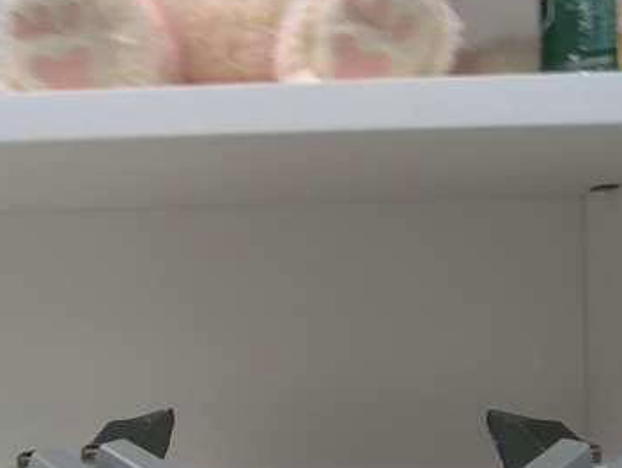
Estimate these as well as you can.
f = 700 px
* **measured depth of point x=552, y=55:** 13.7 inches.
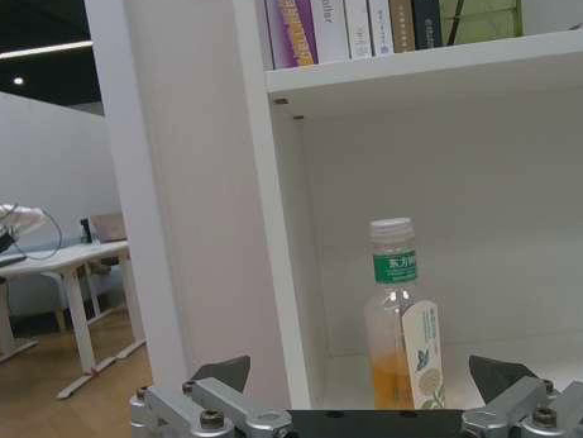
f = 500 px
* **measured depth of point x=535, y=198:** 25.2 inches.
